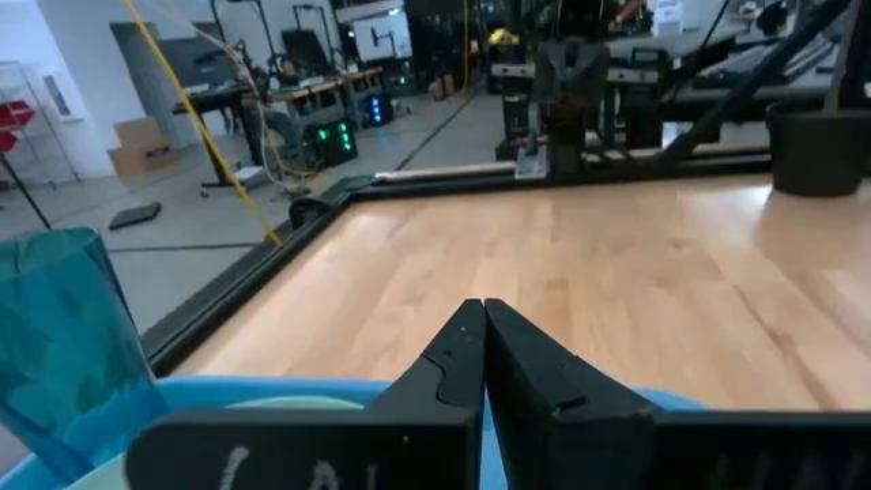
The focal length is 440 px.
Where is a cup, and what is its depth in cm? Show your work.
Pixel: (79, 395)
Opposite edges: (16, 239), (101, 462)
Apparent size = √((101 - 16)² + (462 - 239)²) = 239 px
Actual size ≈ 14.2 cm
Depth = focal length × actual size / apparent size = 440 × 14.2 / 239 = 26.1 cm
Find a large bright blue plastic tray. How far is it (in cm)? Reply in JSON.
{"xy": [192, 392], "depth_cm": 31.8}
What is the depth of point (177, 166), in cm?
555.3
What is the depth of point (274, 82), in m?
4.293
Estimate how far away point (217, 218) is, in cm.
362.5
